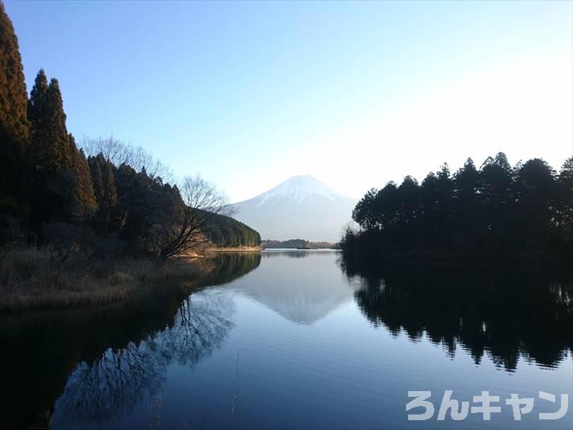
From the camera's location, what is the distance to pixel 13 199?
19625mm

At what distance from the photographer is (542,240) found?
36.1 metres

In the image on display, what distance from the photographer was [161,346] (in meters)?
11.0

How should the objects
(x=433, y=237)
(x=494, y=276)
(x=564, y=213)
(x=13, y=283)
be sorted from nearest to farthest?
(x=13, y=283) < (x=494, y=276) < (x=564, y=213) < (x=433, y=237)

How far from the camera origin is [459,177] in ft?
157

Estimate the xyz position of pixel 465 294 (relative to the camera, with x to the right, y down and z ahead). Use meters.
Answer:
(9.43, 4.18, 20.48)

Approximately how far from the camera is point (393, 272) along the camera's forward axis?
35.2 metres

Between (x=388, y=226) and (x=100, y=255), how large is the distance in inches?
1840

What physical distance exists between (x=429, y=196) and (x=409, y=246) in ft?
24.3

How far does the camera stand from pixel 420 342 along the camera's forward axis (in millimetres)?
11461

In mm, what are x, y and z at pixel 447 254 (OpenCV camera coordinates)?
(19454, 4831, 47094)

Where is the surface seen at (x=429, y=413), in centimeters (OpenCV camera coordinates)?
(249, 347, 680)

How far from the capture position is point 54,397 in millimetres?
7055

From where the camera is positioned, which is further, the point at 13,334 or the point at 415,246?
the point at 415,246

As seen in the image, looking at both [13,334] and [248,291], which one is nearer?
[13,334]

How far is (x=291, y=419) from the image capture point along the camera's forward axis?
6332 mm

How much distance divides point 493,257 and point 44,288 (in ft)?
135

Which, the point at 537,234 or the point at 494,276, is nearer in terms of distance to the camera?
the point at 494,276

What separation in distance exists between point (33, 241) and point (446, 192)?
44.4m

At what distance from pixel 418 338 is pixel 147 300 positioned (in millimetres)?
12518

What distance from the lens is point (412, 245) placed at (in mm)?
53344

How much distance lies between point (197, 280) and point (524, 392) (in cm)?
2428

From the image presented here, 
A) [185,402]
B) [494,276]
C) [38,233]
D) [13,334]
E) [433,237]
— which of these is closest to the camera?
[185,402]
